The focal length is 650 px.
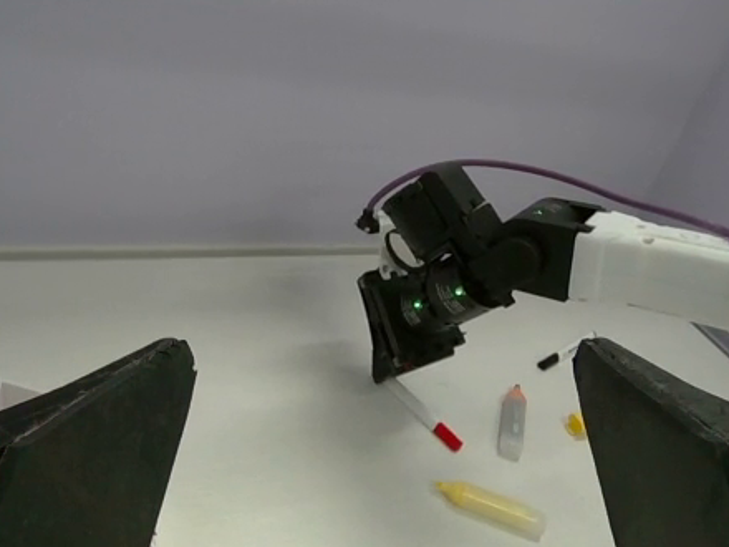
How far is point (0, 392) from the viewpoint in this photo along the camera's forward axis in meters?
0.421

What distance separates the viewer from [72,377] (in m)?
0.581

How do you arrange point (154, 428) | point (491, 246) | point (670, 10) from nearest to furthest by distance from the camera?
point (154, 428) < point (491, 246) < point (670, 10)

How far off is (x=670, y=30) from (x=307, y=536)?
0.804m

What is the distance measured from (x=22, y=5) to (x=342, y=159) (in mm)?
364

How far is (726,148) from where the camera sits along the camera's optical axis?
926 mm

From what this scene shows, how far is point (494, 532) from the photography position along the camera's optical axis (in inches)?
21.47

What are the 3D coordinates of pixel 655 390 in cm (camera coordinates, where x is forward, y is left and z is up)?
(10.4, -4.8, -1.9)

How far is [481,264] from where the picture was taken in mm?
478

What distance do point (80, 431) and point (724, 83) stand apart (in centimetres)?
105.1

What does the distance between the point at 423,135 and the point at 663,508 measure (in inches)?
30.07

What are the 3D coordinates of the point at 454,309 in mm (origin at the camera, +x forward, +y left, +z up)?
(525, -74, -29)

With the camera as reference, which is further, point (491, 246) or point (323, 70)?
point (323, 70)

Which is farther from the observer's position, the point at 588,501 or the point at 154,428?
the point at 588,501

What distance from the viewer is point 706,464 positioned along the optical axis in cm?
8.3

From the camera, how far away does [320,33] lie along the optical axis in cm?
70.7

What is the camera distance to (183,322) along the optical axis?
670mm
